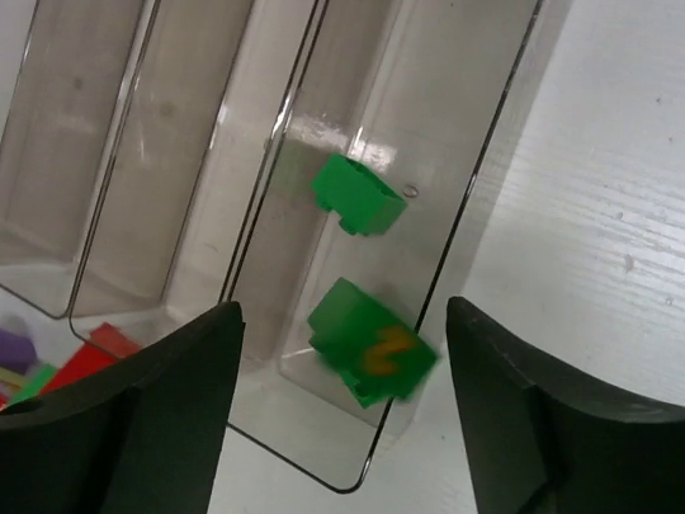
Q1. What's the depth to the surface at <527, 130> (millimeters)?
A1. 212 mm

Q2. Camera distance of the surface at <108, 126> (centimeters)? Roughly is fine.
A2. 31 cm

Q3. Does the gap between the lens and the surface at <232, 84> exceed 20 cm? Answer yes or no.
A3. yes

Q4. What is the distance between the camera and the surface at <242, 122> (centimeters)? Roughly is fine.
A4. 27 cm

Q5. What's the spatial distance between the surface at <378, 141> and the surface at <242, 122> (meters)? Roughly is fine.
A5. 0.08 m

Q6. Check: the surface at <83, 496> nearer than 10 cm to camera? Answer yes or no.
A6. yes

